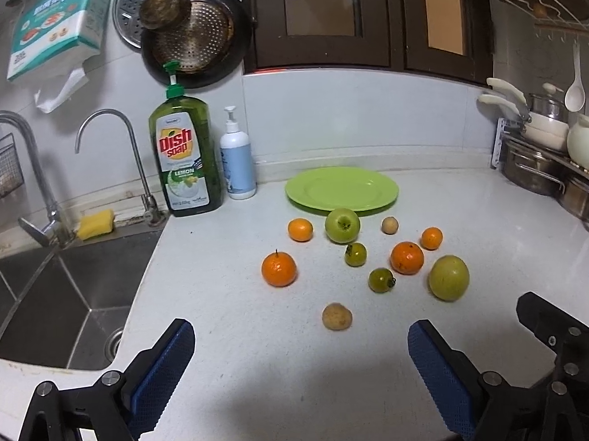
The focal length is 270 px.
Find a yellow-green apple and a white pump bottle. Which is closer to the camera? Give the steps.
Yellow-green apple: at (449, 277), depth ≈ 26.4 cm
White pump bottle: at (238, 161), depth ≈ 49.4 cm
Depths: 26.4 < 49.4
Closer: yellow-green apple
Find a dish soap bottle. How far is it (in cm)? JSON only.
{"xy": [184, 156], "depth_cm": 43.2}
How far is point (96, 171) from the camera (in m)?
0.51
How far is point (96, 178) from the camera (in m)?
0.52
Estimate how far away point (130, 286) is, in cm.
55.6
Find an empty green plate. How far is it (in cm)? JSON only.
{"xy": [341, 189], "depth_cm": 54.6}
